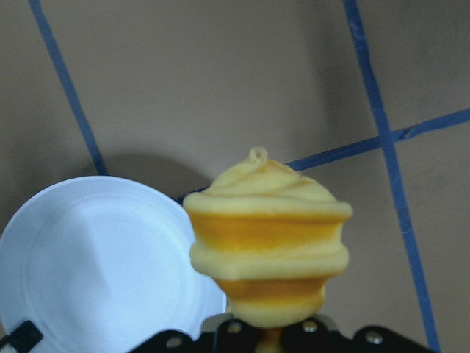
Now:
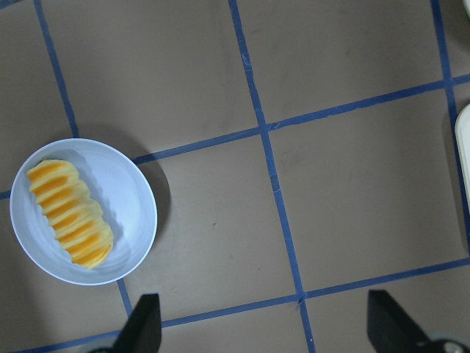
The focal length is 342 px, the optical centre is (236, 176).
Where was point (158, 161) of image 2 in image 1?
hidden
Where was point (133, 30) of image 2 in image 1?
out of view
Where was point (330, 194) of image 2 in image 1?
out of view
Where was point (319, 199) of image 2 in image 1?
out of view
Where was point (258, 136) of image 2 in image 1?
[379, 150]
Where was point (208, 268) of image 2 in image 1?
hidden
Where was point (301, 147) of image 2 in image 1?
[447, 164]
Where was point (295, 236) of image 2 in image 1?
[434, 294]
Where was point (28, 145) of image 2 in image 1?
[35, 183]
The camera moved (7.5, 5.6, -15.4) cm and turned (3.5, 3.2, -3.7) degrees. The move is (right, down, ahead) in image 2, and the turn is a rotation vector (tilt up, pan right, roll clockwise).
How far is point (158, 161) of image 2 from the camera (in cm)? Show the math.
In image 1: hidden, so can't triangulate
Depth by eye ≈ 46.2 cm
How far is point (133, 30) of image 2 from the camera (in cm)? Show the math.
In image 1: out of view, so can't triangulate
Depth by eye ≈ 43.6 cm
